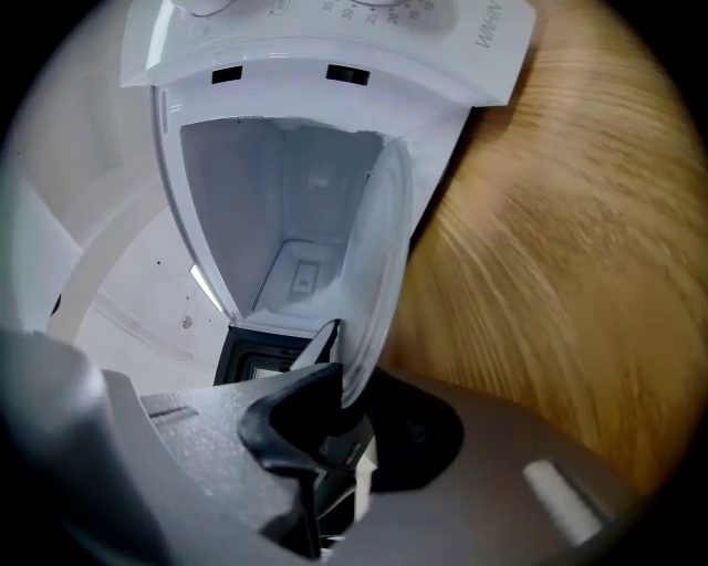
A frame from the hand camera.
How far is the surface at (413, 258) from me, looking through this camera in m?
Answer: 0.17 m
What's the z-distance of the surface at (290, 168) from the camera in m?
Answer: 0.28 m
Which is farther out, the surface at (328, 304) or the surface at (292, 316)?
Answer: the surface at (328, 304)
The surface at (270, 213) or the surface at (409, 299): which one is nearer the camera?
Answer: the surface at (409, 299)
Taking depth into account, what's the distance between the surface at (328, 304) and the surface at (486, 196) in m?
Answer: 0.31 m
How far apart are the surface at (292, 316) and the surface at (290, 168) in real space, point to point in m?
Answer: 0.29 m
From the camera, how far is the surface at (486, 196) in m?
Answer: 0.08 m
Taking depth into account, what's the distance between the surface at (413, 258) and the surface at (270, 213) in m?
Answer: 0.31 m
